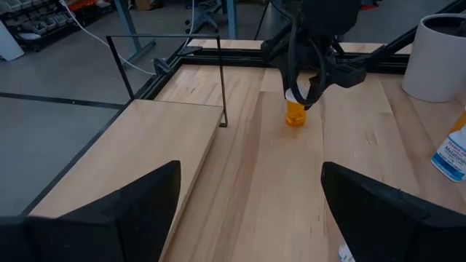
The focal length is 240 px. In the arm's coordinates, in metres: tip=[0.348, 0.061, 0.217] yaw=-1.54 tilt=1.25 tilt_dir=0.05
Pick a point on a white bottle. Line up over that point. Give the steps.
White bottle: pixel (448, 159)
Going straight down, the gripper lands: below the image
Error right in the image ≈ 0.295 m
Error up in the image ≈ 0.174 m
Image right, in the arm's axes = (cos(yaw), sin(yaw)) = (cos(-1.54), sin(-1.54)) = (0.031, -1.000)
Image up, in the arm's axes = (-sin(yaw), cos(yaw)) = (1.000, 0.031)
Move = error right * image right + error up * image up = 0.295 * (0.031, -1.000) + 0.174 * (1.000, 0.031) = (0.183, -0.290) m
Target = tip + move = (0.348, 0.061) + (0.183, -0.290) = (0.531, -0.229) m
Distance to move = sqrt(0.183^2 + (-0.290)^2) = 0.343 m
Lined up to begin with (within 0.02 m)? 0.343 >= 0.02, so no
